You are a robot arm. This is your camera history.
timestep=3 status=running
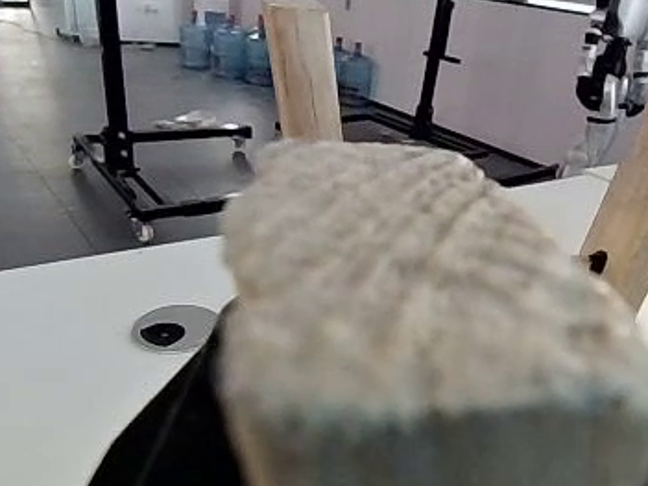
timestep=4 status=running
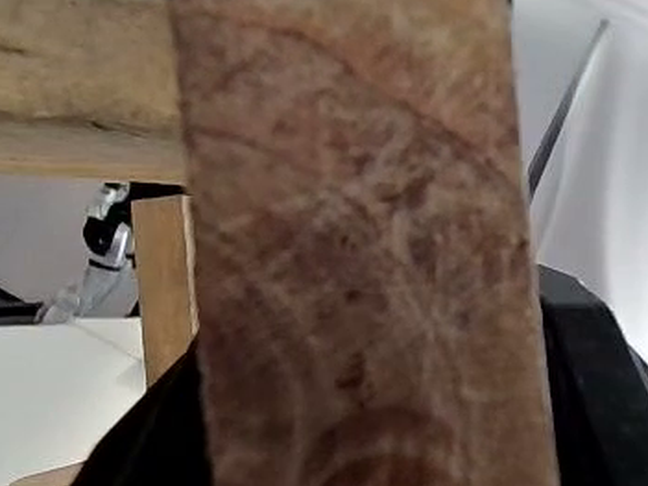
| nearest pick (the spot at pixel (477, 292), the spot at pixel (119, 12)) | The spot at pixel (477, 292) |
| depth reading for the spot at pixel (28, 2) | 3.3 in |
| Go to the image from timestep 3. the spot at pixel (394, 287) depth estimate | 2.4 in |
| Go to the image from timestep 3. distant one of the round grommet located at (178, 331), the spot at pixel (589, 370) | The round grommet located at (178, 331) |
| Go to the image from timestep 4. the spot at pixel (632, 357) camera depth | 2.4 in |
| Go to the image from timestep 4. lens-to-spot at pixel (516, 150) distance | 2.2 in |
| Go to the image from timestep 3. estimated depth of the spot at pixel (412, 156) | 3.2 in |
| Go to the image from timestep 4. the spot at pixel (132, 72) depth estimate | 3.3 in |
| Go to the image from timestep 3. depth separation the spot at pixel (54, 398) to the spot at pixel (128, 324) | 2.3 in |
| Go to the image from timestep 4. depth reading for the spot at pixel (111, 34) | 3.3 in |
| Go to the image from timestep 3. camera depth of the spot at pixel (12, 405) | 12.9 in |
